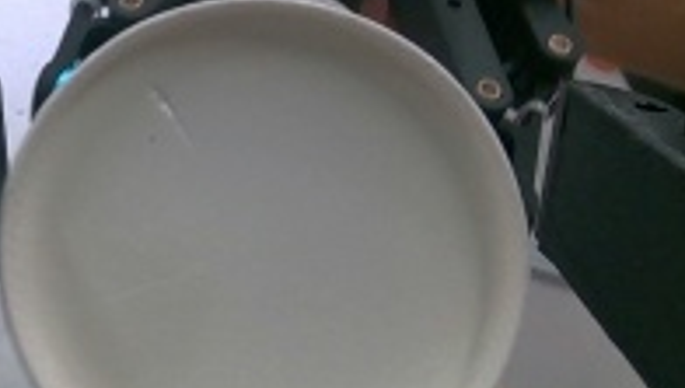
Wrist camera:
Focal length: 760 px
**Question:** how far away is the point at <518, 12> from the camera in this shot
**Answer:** 16.8 centimetres

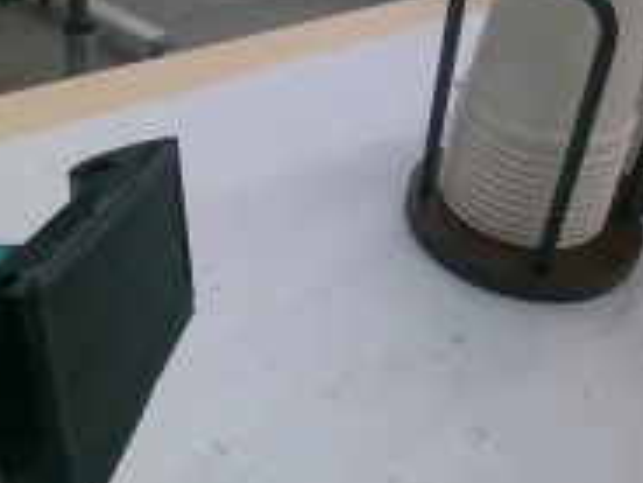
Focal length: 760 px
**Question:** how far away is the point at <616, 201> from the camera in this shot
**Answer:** 34.0 centimetres

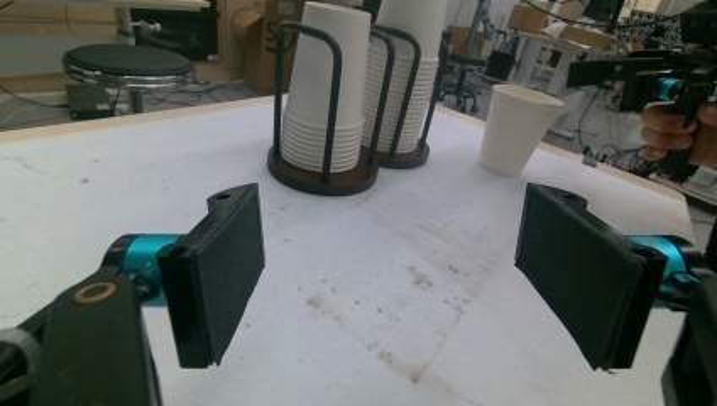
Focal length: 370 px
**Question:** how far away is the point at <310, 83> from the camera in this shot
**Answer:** 29.6 centimetres

